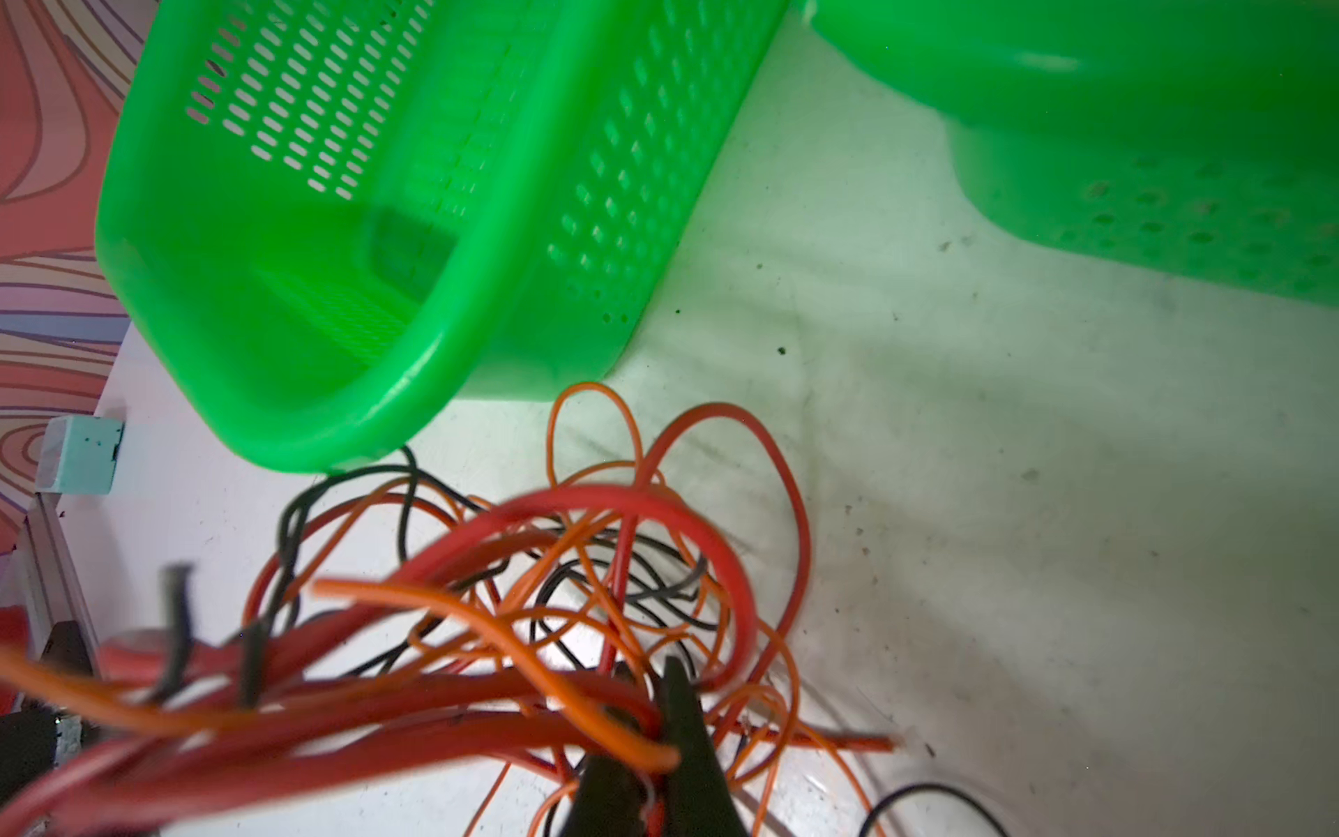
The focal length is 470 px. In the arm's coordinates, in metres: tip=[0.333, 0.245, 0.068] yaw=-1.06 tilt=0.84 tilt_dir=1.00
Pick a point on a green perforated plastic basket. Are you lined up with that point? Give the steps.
Green perforated plastic basket: pixel (402, 190)
Spot straight below the gripper: (719, 638)
Gap right in the image ≈ -0.170 m
Gap up in the image ≈ 0.203 m
Image right, in the arm's axes = (cos(yaw), sin(yaw)) = (cos(-1.06), sin(-1.06)) = (0.489, -0.872)
Image up, in the arm's axes = (-sin(yaw), cos(yaw)) = (0.872, 0.489)
Move = gap right × image right + gap up × image up = -0.170 × (0.489, -0.872) + 0.203 × (0.872, 0.489) = (0.094, 0.248) m
Target = tip + move = (0.333, 0.245) + (0.094, 0.248) = (0.427, 0.493) m
Length of the move = √(0.094² + 0.248²) = 0.265 m
Lined up (within 0.02 m)? 0.265 ≥ 0.02, so no
